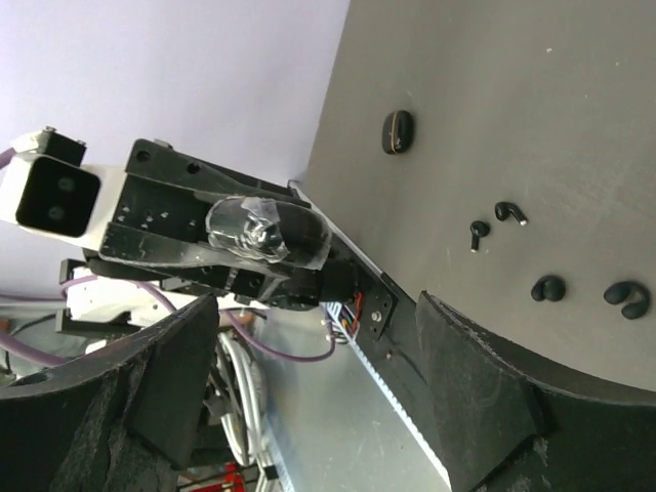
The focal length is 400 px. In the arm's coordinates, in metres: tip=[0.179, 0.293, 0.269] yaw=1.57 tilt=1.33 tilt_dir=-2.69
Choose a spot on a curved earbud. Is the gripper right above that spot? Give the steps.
Curved earbud: at (620, 291)
Spot straight below the gripper: (640, 314)
Gap right in the image ≈ -0.009 m
Gap up in the image ≈ 0.016 m
Image right, in the arm's axes = (cos(yaw), sin(yaw)) = (cos(1.57), sin(1.57)) = (0.001, 1.000)
Image up, in the arm's axes = (-sin(yaw), cos(yaw)) = (-1.000, 0.001)
Move = gap right · image right + gap up · image up = -0.009 · (0.001, 1.000) + 0.016 · (-1.000, 0.001) = (-0.016, -0.009) m
New position = tip + move = (0.179, 0.293) + (-0.016, -0.009) = (0.163, 0.284) m
Distance to move = √((-0.016)² + (-0.009)²) = 0.018 m
Lined up (within 0.02 m)? 0.018 < 0.02, so yes
